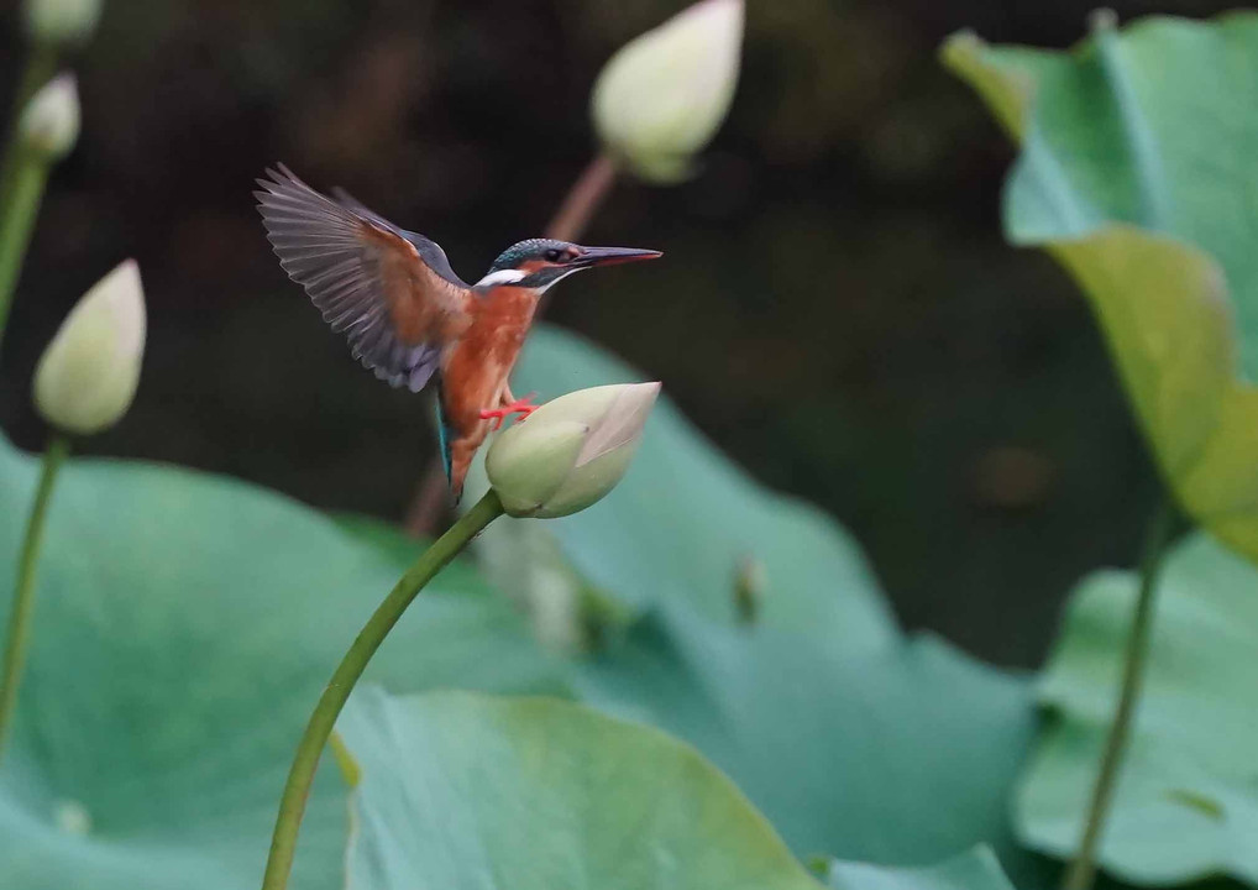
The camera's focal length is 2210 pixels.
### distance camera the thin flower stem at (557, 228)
around 100.9 cm

